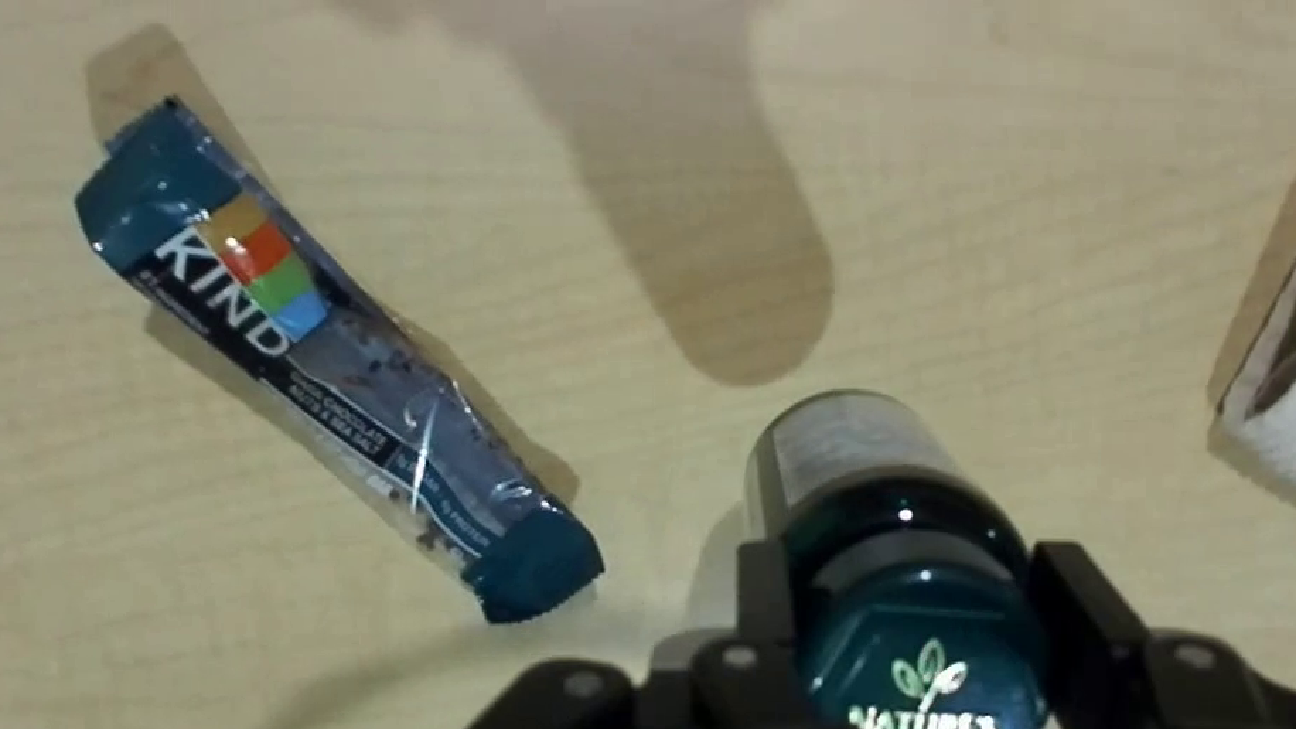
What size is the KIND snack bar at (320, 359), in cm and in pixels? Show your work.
True size ≈ 15.4 cm
Opposite edges: (108, 147), (562, 601)
Size in pixels = sqrt((562 - 108)^2 + (601 - 147)^2) = 642 px
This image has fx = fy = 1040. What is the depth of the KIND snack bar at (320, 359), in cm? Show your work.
Distance = focal length * true size / size in pixels = 1040 * 15.4 / 642 = 24.9 cm
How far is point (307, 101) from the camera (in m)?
0.275
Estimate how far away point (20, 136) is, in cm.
26.7
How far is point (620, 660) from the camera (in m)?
0.324
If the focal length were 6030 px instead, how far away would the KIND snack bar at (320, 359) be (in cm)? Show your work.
Distance = focal length * true size / size in pixels = 6030 * 15.4 / 642 = 144.6 cm
